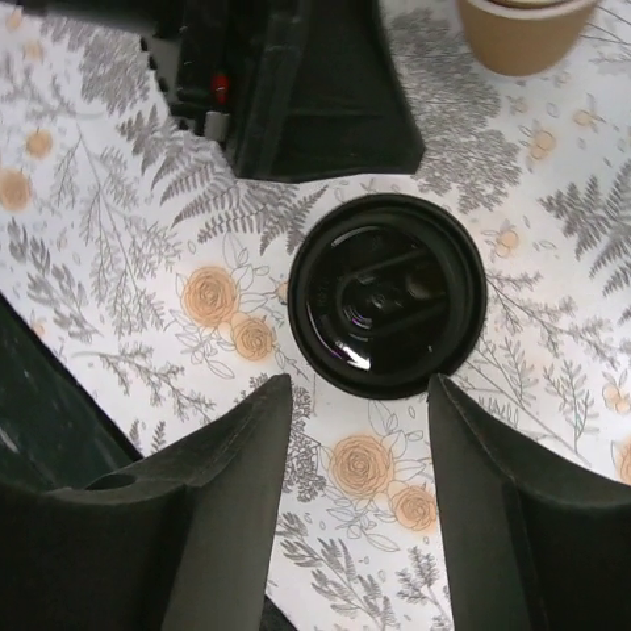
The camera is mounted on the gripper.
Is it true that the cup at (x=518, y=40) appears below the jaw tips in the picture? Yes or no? no
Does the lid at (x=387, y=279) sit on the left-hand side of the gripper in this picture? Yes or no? no
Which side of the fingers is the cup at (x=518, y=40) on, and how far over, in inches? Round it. right: 3 in
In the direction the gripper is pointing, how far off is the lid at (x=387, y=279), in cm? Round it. approx. 7 cm
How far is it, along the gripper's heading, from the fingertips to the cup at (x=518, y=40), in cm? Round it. approx. 18 cm
